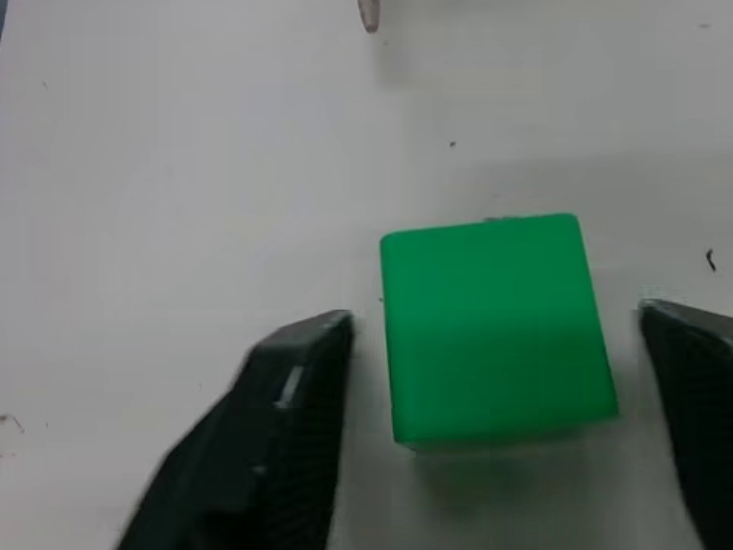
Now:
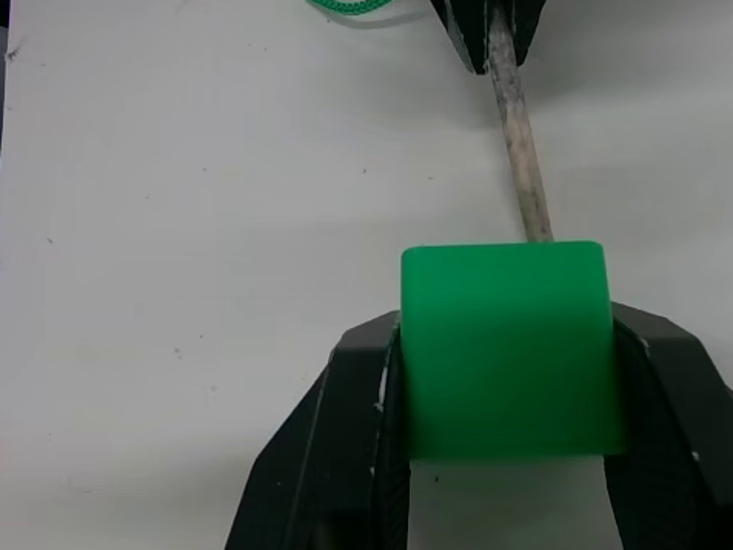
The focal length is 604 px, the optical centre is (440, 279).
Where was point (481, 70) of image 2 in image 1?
moved
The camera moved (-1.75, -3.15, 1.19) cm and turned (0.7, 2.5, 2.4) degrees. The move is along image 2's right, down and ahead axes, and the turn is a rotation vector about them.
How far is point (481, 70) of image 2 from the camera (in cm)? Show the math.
In image 1: it moved, so can't triangulate
Depth by eye ~ 10.1 cm
